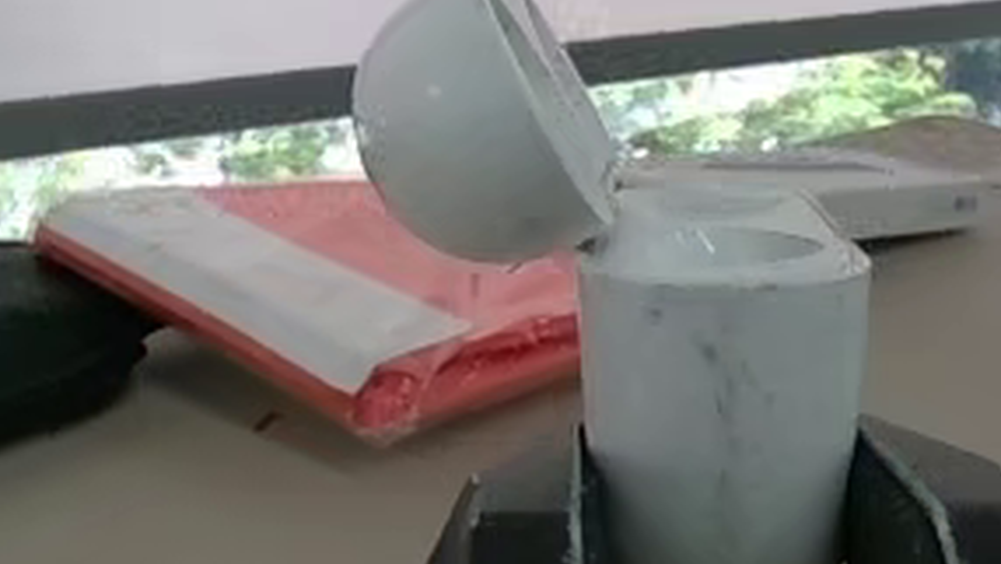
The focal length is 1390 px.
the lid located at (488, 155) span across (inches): 0.6
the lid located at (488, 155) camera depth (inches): 3.7
